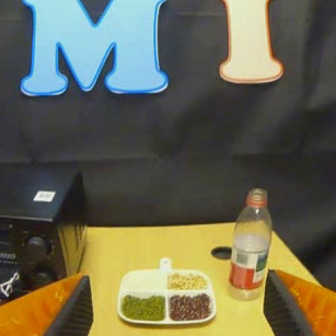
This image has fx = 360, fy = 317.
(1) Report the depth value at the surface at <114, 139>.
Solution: Around 77.8 cm.
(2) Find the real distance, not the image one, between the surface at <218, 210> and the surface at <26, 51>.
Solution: I'd say 61.0 cm.
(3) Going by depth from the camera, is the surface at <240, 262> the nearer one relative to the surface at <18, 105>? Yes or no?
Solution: yes
